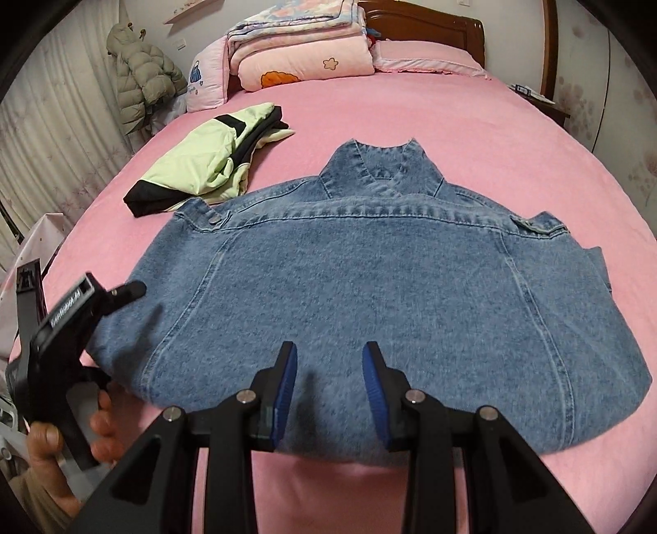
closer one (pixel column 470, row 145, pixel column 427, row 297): Pixel column 427, row 297.
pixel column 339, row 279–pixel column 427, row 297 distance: 7 centimeters.
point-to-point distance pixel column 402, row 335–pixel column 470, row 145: 40 centimeters.
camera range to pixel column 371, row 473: 12 centimeters.
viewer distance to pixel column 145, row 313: 20 centimeters.
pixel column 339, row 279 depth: 20 centimeters.
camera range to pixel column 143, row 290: 18 centimeters.
